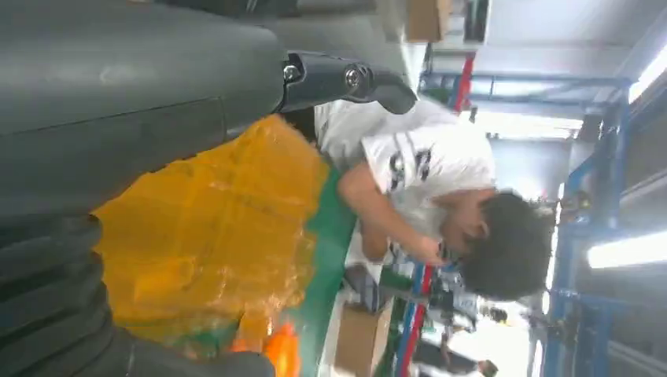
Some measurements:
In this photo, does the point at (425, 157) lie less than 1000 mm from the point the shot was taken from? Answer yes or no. Yes.
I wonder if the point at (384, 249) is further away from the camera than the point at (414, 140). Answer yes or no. Yes.
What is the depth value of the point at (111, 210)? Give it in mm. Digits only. 302
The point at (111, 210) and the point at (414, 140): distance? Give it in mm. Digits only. 594
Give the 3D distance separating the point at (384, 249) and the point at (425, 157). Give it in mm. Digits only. 469
